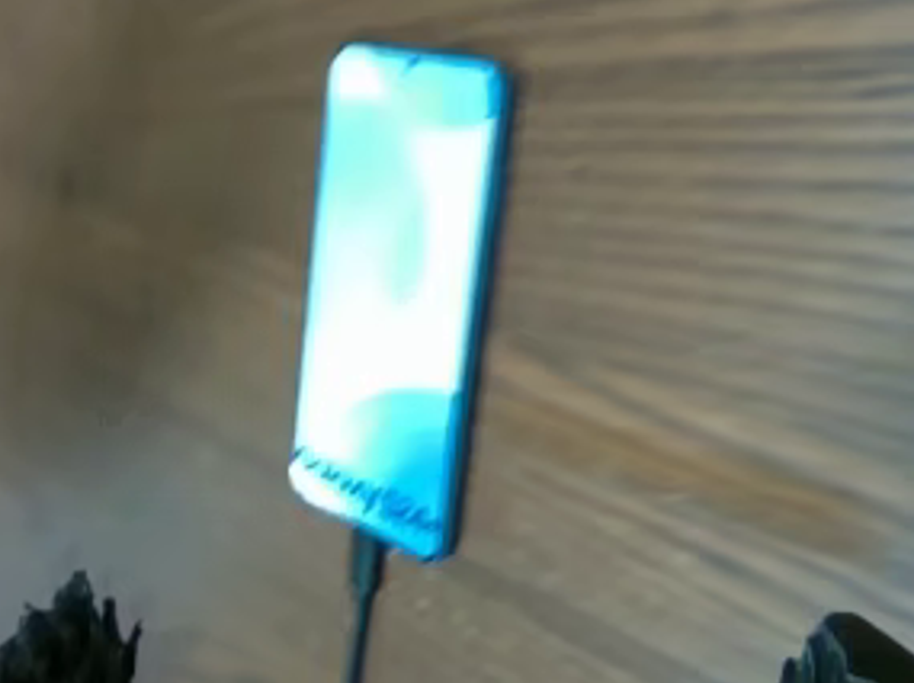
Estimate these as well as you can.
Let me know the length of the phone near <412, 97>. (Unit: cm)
about 15.7 centimeters
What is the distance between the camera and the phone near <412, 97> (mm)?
about 322 millimeters
